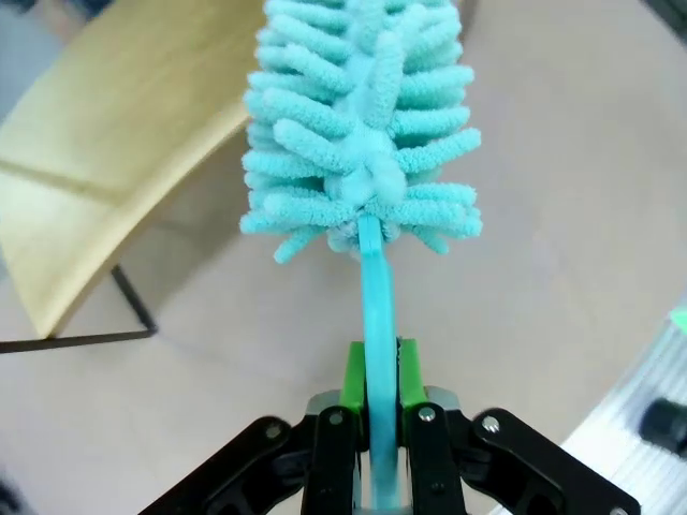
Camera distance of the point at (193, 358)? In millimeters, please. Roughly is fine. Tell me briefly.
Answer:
The camera is 358 mm from the point at (193, 358).
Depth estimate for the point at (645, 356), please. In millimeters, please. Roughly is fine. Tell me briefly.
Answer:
Looks like 464 mm.
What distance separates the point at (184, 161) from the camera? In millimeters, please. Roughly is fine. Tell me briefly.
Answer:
Its depth is about 208 mm.
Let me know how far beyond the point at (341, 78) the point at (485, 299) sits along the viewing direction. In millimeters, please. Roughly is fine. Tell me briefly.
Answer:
251 mm more distance.
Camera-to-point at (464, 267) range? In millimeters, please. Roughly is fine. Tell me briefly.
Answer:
It's about 353 mm away.
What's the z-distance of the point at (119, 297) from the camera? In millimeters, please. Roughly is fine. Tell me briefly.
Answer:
Maybe 369 mm.
